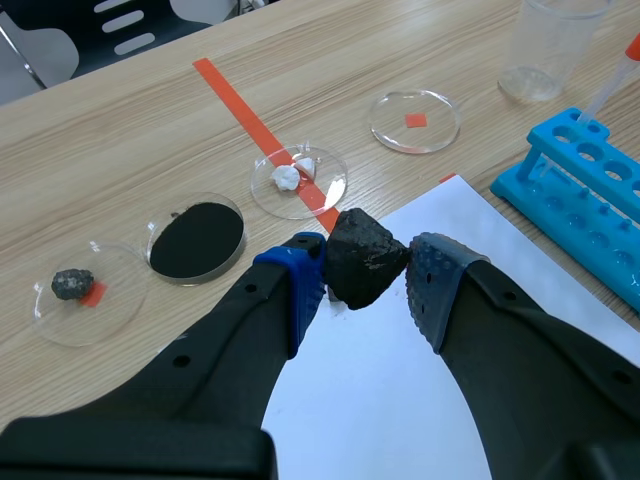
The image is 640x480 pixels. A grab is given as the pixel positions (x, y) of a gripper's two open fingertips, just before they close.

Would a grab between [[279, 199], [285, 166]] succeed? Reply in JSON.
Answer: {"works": true}

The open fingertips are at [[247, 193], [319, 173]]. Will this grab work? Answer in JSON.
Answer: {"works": false, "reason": "blocked"}

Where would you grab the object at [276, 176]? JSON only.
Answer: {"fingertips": [[265, 167], [307, 199]]}

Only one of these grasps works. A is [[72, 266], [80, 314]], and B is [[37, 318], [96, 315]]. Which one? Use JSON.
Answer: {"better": "A", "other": "misses"}

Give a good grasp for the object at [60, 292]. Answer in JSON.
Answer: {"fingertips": [[77, 267], [79, 311]]}

